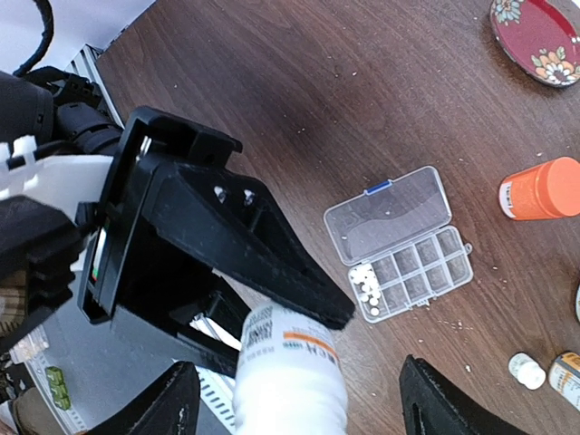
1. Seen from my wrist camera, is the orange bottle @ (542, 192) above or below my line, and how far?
up by 0.9 inches
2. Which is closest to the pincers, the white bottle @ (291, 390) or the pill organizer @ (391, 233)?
the white bottle
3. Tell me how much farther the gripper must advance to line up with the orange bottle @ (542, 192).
approximately 5.2 inches
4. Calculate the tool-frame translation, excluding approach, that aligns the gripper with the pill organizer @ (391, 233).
right by 4.1 inches, down by 2.4 inches
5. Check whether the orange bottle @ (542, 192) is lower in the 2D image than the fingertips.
no
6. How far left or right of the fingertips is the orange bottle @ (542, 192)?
right by 8.3 inches
